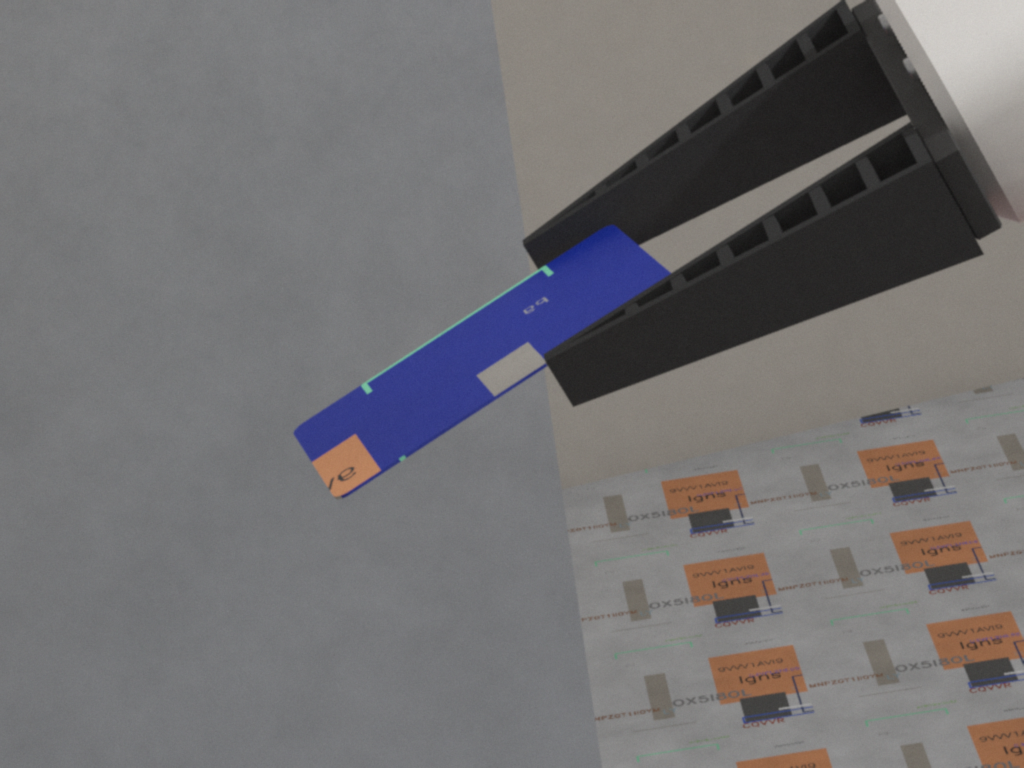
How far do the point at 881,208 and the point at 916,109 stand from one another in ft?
0.120

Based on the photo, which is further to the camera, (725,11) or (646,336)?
(725,11)

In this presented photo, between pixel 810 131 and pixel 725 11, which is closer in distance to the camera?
pixel 810 131

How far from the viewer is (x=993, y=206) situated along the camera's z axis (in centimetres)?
74.3

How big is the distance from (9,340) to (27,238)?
6.4 centimetres

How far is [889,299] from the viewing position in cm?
350.4

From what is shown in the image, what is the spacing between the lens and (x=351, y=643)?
2.195 meters

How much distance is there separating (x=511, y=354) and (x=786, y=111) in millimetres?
87

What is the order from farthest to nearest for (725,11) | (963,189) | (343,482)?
(725,11)
(343,482)
(963,189)

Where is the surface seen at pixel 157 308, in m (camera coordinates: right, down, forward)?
(-0.206, -0.044, 2.105)

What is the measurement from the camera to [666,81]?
3.364 meters

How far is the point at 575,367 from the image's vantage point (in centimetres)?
75.1

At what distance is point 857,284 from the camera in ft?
2.400

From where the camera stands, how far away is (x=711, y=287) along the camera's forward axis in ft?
2.418

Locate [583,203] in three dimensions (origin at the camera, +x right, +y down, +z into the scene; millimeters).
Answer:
(16, -41, 818)

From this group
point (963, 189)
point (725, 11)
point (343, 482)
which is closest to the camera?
point (963, 189)

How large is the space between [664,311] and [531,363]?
41 mm

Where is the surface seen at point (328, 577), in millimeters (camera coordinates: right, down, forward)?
(-110, 116, 2177)

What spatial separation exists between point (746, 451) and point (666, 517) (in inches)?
6.00

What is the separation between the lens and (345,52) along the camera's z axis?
2055mm

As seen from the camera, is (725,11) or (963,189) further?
(725,11)

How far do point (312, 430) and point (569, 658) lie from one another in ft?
4.636

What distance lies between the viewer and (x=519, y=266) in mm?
2111
